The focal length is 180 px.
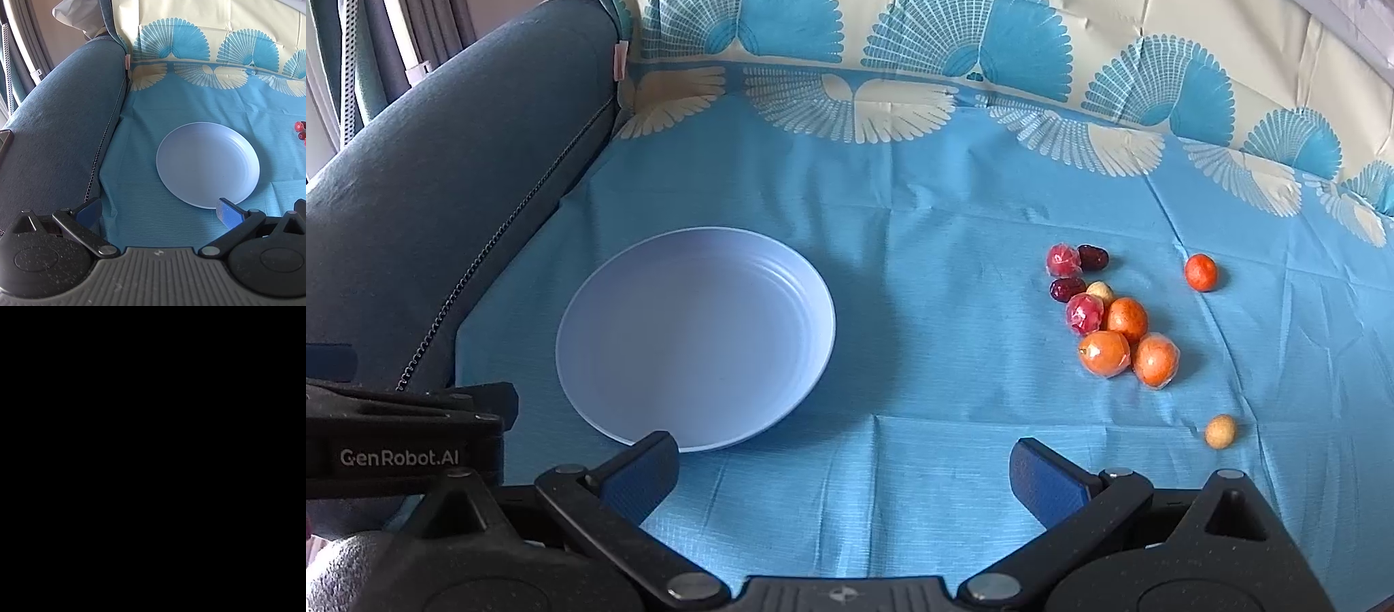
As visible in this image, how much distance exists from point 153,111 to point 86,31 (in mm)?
437

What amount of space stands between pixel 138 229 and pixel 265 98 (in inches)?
20.14

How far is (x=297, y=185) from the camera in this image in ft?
0.89

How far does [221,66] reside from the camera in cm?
54.8

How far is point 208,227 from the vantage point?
0.834 feet

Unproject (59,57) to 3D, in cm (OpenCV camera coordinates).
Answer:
(-51.4, -51.7, 74.7)

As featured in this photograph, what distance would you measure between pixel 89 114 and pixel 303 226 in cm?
34.6

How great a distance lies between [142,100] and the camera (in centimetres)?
49.1

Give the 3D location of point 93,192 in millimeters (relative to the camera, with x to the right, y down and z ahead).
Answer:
(-103, 67, 287)

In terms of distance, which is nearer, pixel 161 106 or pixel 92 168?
pixel 92 168

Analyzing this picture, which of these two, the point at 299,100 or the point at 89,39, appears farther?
the point at 89,39

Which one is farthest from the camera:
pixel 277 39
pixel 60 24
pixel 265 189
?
pixel 60 24

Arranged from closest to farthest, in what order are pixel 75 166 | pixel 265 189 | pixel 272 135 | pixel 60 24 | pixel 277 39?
pixel 75 166 < pixel 265 189 < pixel 272 135 < pixel 277 39 < pixel 60 24

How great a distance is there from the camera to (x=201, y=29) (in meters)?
0.47

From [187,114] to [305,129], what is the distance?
1.101 feet

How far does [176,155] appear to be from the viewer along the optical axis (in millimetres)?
345

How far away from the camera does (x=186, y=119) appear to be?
0.42 metres

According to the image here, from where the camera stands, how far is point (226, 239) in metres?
0.07

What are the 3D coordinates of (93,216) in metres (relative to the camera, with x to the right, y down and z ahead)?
(-0.045, 0.047, 0.120)

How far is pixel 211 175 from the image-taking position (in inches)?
12.41

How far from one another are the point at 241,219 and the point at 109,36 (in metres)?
0.67

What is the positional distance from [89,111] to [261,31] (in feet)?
2.11

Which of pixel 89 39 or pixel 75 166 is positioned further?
pixel 89 39
